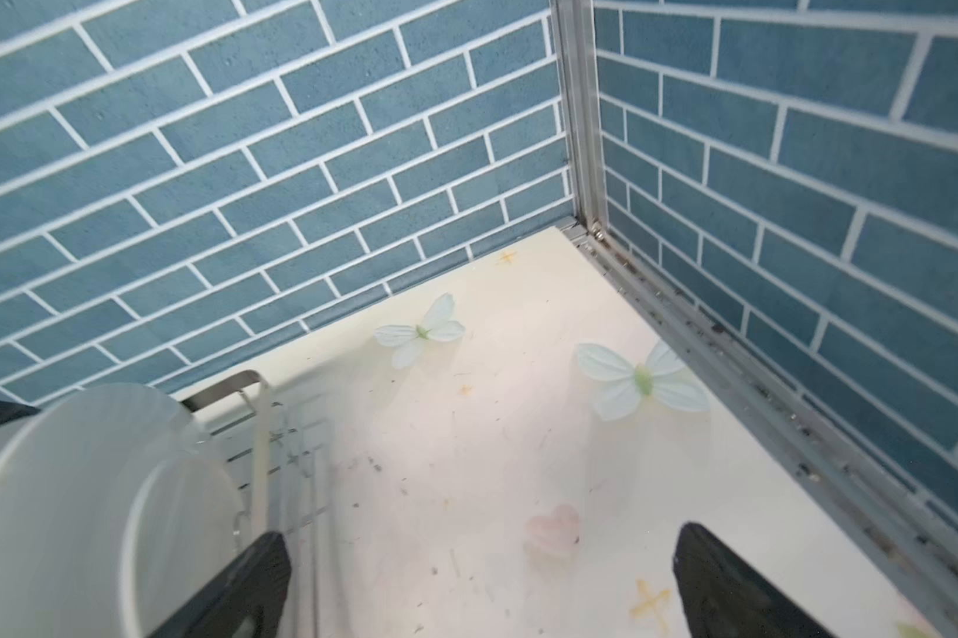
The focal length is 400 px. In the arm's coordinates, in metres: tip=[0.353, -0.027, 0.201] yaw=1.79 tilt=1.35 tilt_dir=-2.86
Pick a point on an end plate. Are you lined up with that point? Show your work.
End plate: at (57, 501)
Where the gripper would land if it went straight down: below the image
Error right in the image ≈ -0.165 m
Error up in the image ≈ 0.036 m
Image right, in the arm's axes = (cos(yaw), sin(yaw)) = (cos(1.79), sin(1.79)) = (-0.217, 0.976)
Image up, in the arm's axes = (-sin(yaw), cos(yaw)) = (-0.976, -0.217)
Move = error right × image right + error up × image up = -0.165 × (-0.217, 0.976) + 0.036 × (-0.976, -0.217) = (0.001, -0.169) m
Target = tip + move = (0.353, -0.027) + (0.001, -0.169) = (0.354, -0.196) m
Length of the move = √(0.001² + (-0.169)²) = 0.169 m
Lined up (within 0.02 m)? 0.169 ≥ 0.02, so no
